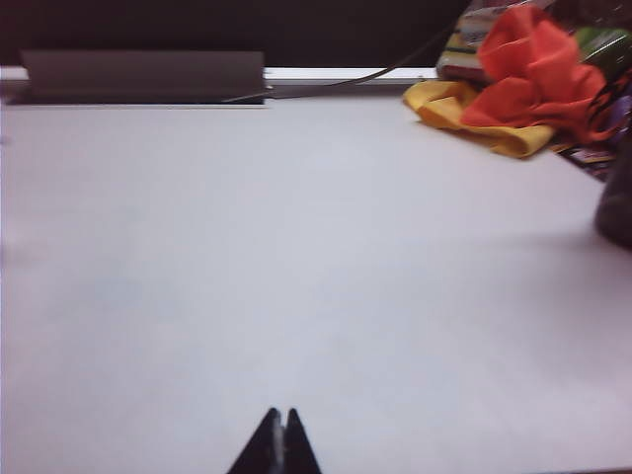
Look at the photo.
Depth comparison of point column 295, row 318 and point column 327, row 416: the farther is point column 295, row 318.
Of the two, point column 598, row 72 and point column 87, row 338, the one nearest the camera is point column 87, row 338.
Point column 501, row 133 has a depth from the camera of 540mm.
Point column 351, row 325 is at a depth of 294mm.
A straight line from point column 420, row 118 to point column 501, row 133 would be 120mm long.
